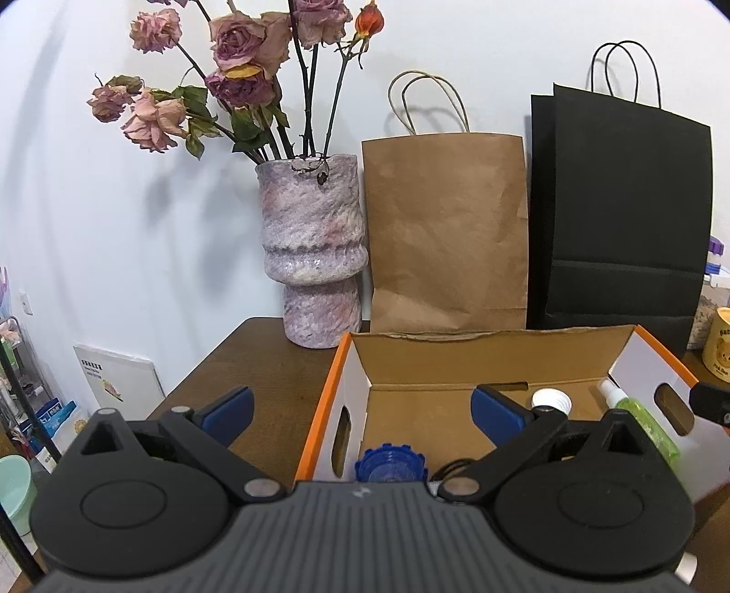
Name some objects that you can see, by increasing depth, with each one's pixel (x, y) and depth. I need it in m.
- dried pink rose: [239, 39], 0.208 m
- dried pink rose: [318, 21], 0.217 m
- blue plastic cap: [388, 462], 0.227 m
- black cable: [440, 475], 0.233 m
- dried pink rose: [151, 122], 0.251 m
- dried pink rose: [257, 90], 0.254 m
- white round container: [556, 398], 0.277 m
- dried pink rose: [108, 103], 0.291 m
- orange and white cardboard box: [415, 391], 0.337 m
- textured ceramic vase: [314, 233], 0.361 m
- brown paper bag: [446, 214], 0.381 m

